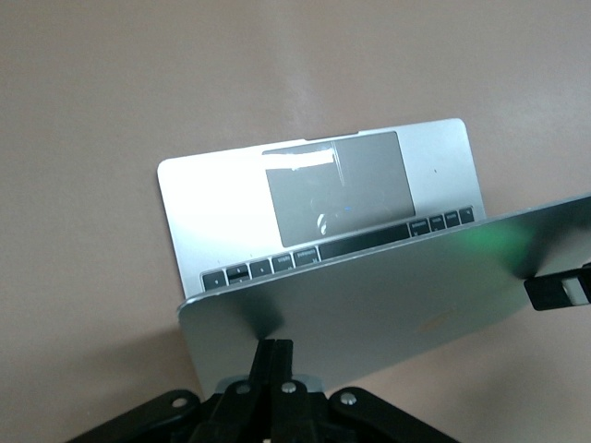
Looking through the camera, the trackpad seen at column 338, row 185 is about 31.9 centimetres away.
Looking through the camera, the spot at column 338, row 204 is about 31.8 centimetres away.
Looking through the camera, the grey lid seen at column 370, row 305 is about 19.2 centimetres away.
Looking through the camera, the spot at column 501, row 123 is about 39.0 centimetres away.
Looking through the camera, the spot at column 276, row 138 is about 31.1 centimetres away.
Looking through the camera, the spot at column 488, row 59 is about 39.1 centimetres away.
